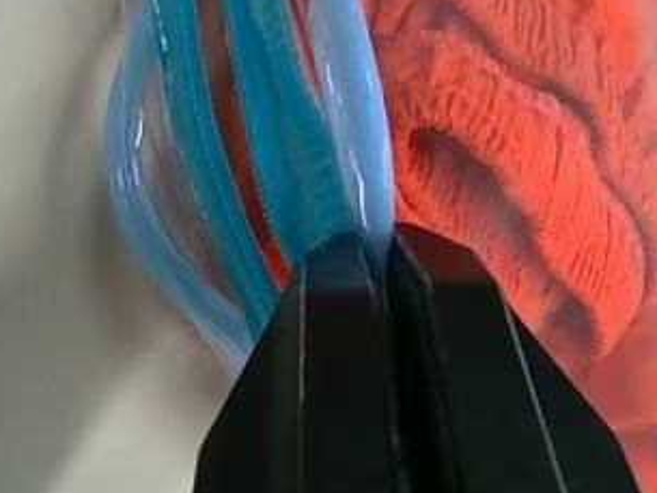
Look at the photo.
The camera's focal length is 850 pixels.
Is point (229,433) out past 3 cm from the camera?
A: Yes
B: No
A
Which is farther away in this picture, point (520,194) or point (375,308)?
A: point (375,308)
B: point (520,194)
B
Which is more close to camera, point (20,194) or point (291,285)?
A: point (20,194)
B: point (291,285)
B
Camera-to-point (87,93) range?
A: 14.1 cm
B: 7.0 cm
A
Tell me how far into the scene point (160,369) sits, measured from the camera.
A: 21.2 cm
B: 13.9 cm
B
